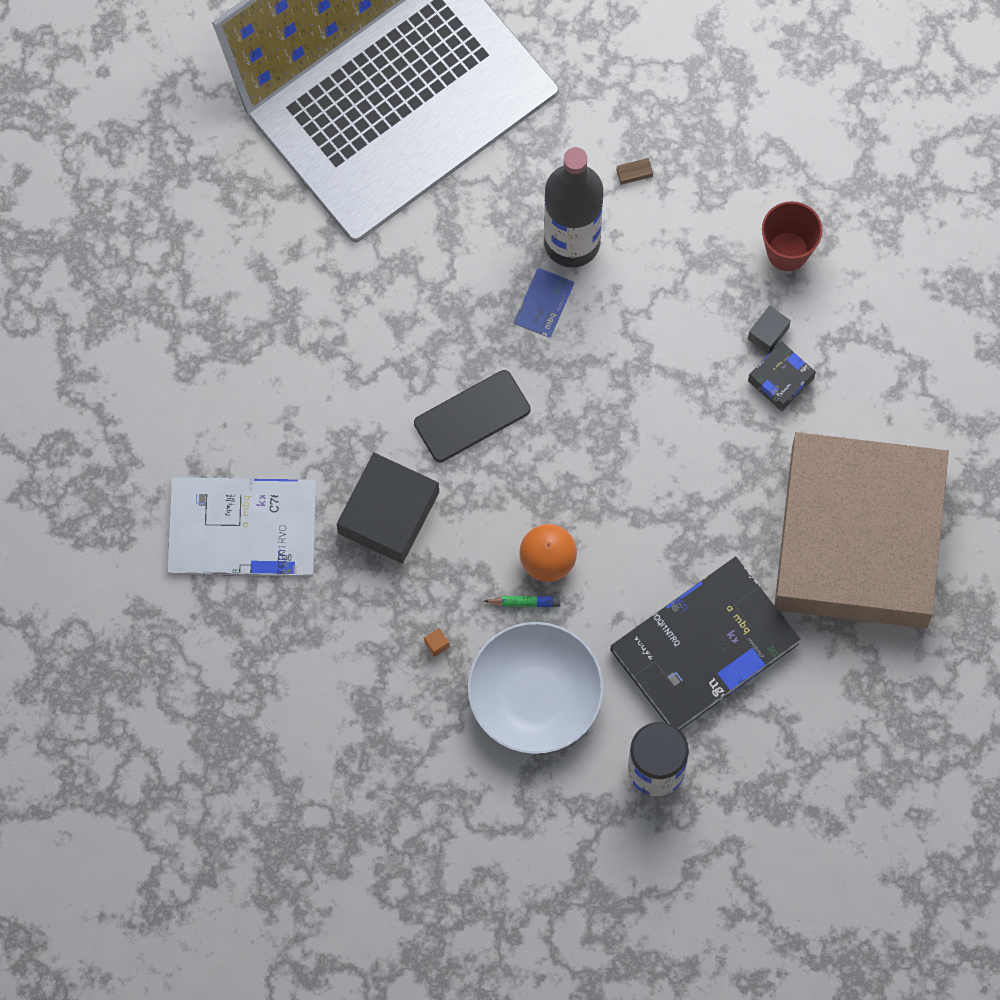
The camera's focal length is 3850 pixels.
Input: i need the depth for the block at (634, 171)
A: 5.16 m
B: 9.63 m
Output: A
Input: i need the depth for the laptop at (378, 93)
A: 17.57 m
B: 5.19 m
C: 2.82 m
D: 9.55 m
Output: B
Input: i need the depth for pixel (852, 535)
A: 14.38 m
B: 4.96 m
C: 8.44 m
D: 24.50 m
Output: B
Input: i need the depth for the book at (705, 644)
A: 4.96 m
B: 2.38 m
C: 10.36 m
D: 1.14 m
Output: A
